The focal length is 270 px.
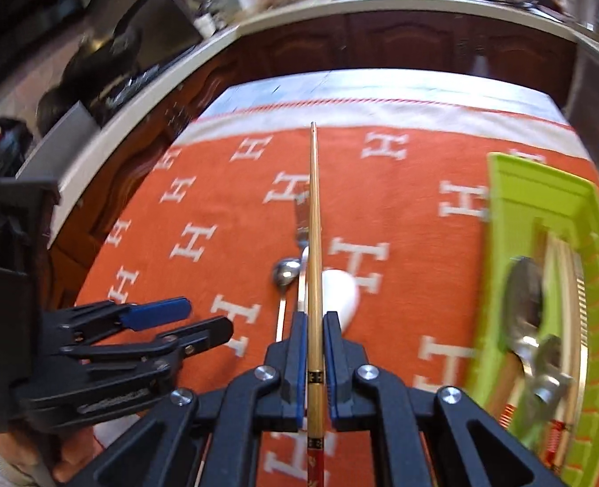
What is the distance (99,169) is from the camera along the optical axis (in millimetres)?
401

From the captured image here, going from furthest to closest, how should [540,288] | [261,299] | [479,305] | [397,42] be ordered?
[397,42] → [261,299] → [479,305] → [540,288]

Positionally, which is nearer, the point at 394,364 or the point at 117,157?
the point at 394,364

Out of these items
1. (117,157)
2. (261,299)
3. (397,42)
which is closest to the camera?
(261,299)

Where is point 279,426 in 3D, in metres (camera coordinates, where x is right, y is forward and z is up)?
(-0.007, 0.067, -0.054)

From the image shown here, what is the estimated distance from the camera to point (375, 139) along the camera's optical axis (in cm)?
28.6

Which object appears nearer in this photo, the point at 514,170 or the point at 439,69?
the point at 514,170

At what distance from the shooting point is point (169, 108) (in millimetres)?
533

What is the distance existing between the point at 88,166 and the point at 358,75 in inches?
20.08

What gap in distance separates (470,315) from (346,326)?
0.091 metres

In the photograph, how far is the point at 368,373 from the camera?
0.077 m

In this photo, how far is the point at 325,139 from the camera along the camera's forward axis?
31.0cm

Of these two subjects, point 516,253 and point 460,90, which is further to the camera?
point 460,90

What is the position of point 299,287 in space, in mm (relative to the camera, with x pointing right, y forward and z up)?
(0, 206, -34)

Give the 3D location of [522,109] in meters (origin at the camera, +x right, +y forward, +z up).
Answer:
(0.326, 0.262, 0.203)

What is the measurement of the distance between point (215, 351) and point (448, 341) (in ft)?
0.588

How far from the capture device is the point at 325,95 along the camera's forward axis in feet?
1.254

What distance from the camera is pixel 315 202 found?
157 millimetres

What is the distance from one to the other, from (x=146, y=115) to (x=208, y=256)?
0.438 m

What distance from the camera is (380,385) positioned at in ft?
0.233

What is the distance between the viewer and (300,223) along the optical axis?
247 millimetres

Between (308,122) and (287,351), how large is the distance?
1.053 ft

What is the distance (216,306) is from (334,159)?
19.2 centimetres
